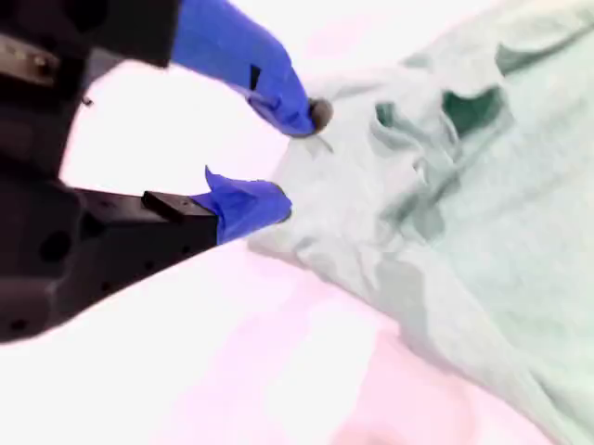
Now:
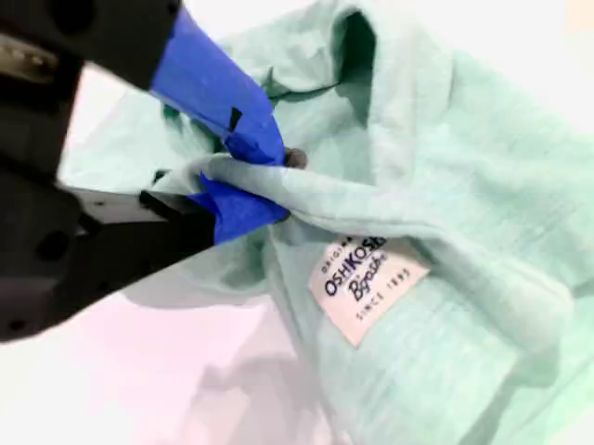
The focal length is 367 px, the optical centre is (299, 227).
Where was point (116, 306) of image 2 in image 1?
[347, 376]
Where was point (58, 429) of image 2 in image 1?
out of view
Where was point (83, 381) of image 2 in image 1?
out of view
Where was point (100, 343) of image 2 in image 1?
[345, 426]
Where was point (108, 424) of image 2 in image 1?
out of view
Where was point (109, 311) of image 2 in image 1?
[339, 383]
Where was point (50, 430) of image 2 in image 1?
out of view
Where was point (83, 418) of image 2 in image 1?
out of view
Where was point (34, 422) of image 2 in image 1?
out of view
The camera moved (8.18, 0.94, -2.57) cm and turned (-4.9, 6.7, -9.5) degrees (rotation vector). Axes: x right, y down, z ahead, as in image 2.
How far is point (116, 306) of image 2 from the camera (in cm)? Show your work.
Match in image 1: (347, 376)
Lens distortion: small
With the camera's turn undone = (347, 376) rotated by (4.9, -6.7, 9.5) degrees = (281, 342)
Disparity in x = 281 - 116 = 165 px
Pixels from centre = 281 - 299 = -18 px
Depth = (focal length × move right - pixels from centre × move ahead) / disparity = (367 × 8.18 - (-18) × (-2.57)) / 165 = (3002.06 - 46.26) / 165 = 2955.8 / 165 = 17.9 cm
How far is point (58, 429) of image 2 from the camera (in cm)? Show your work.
Match in image 1: out of view, so can't triangulate
Depth ≈ 15.7 cm
